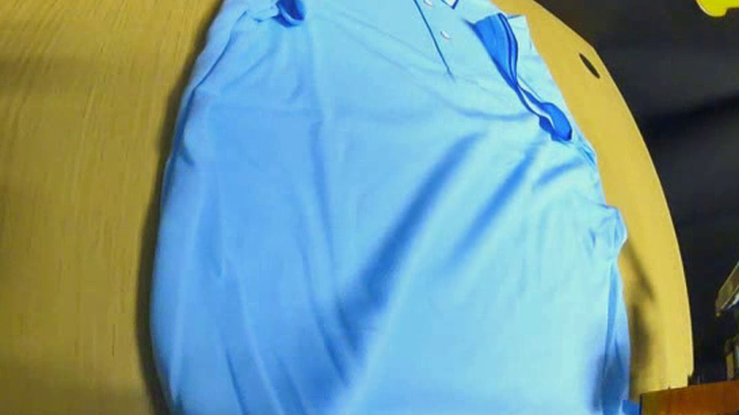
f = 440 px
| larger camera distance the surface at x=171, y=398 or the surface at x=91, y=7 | surface at x=91, y=7 |
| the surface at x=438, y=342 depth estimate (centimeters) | 18.3 |
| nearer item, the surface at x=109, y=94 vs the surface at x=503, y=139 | surface at x=109, y=94 |
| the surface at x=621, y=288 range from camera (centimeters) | 34.3 |
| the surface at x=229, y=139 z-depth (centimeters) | 16.2 |
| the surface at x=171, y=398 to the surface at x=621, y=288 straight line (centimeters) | 37.8 |
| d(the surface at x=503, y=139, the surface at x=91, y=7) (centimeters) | 26.6 |
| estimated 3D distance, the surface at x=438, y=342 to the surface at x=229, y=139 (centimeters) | 13.3 |
